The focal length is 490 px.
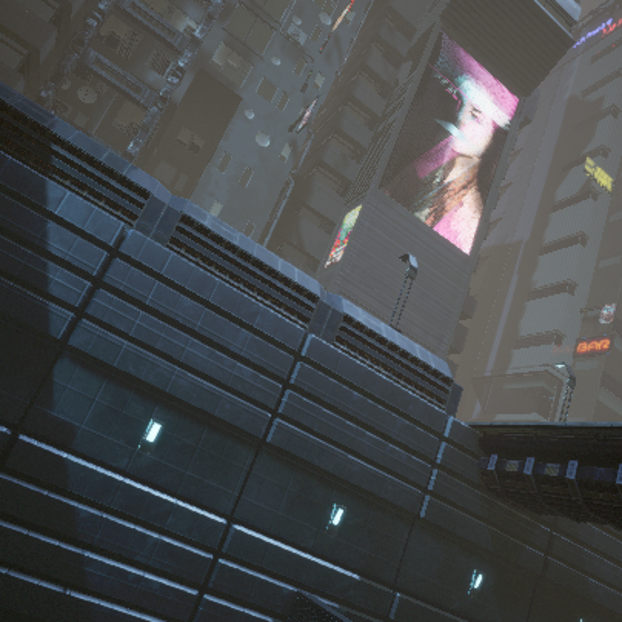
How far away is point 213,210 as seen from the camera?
28399 millimetres

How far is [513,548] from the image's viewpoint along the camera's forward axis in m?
17.5

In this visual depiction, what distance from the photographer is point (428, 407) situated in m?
16.8

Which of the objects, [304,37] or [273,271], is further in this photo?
[304,37]

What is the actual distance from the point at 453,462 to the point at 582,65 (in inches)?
2939

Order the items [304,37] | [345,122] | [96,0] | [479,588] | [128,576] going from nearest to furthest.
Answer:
[128,576] → [479,588] → [96,0] → [304,37] → [345,122]

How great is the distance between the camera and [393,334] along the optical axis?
17758 millimetres

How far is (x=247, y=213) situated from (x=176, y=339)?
57.8 feet

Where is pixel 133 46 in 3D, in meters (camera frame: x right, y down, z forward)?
(-10.07, -14.54, 28.03)

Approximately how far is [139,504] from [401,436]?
8.49m

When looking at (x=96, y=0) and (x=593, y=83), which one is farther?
(x=593, y=83)

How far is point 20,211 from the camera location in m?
11.7

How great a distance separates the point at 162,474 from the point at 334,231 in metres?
24.3

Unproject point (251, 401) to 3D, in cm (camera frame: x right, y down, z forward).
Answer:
(-174, 261, 1377)

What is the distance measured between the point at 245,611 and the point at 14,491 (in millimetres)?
6767

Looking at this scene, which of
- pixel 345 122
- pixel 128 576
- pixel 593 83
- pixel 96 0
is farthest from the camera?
pixel 593 83

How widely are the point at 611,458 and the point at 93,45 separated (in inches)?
1168

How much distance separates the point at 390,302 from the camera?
31.4 m

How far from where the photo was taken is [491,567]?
17134mm

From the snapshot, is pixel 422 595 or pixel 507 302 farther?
pixel 507 302

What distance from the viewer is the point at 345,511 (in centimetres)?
1454

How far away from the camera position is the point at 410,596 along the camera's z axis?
15.5m

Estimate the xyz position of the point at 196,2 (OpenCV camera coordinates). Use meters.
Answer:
(-7.29, -18.73, 31.72)
